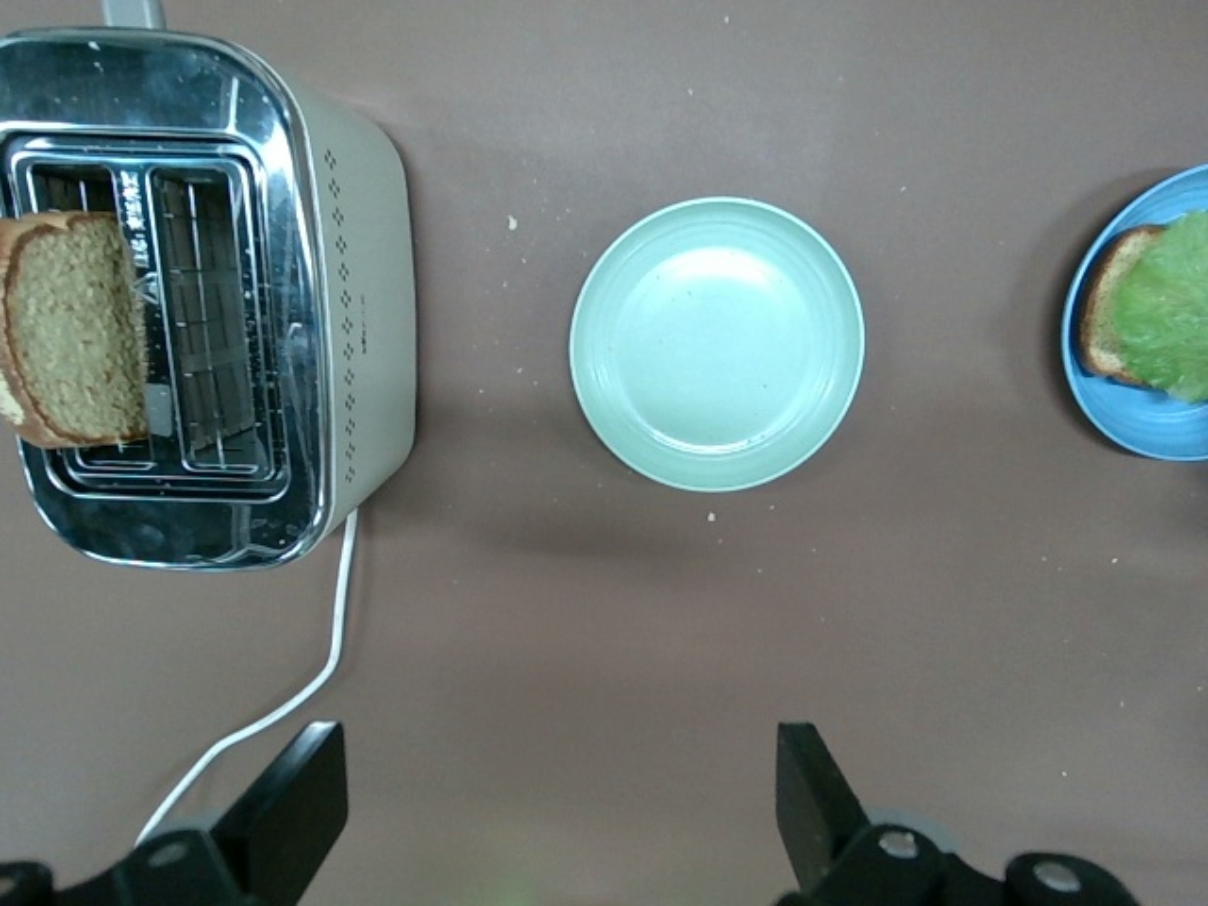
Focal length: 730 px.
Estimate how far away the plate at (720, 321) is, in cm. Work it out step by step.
Actual size: about 19.8 cm
Edge pixels: (570, 345), (863, 345)
Size in pixels = 863 - 570 = 293 px
Depth = focal length * actual size / size in pixels = 730 * 19.8 / 293 = 49.3 cm
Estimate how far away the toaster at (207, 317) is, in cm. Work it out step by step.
Actual size: about 24.4 cm
Edge pixels: (207, 38), (207, 569)
Size in pixels = 569 - 38 = 531 px
Depth = focal length * actual size / size in pixels = 730 * 24.4 / 531 = 33.5 cm
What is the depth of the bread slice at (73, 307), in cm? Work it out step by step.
Actual size: about 10.4 cm
Edge pixels: (73, 212), (73, 446)
Size in pixels = 446 - 212 = 234 px
Depth = focal length * actual size / size in pixels = 730 * 10.4 / 234 = 32.4 cm
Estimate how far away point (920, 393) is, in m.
0.526
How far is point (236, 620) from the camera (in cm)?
57.7
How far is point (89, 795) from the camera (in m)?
0.622
